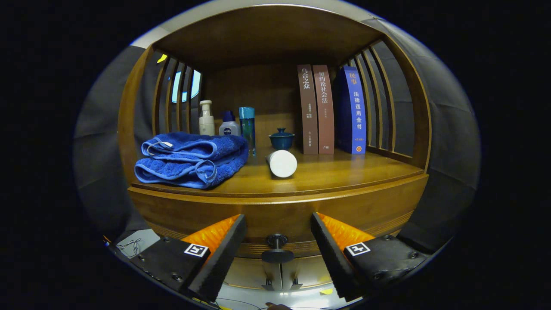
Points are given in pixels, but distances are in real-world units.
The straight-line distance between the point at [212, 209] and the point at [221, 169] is 6.4 cm.
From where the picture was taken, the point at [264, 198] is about 14.2 cm away.
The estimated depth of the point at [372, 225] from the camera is 14.0 cm.
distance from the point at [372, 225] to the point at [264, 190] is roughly 15.6 cm
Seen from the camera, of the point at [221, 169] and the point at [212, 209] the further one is the point at [221, 169].
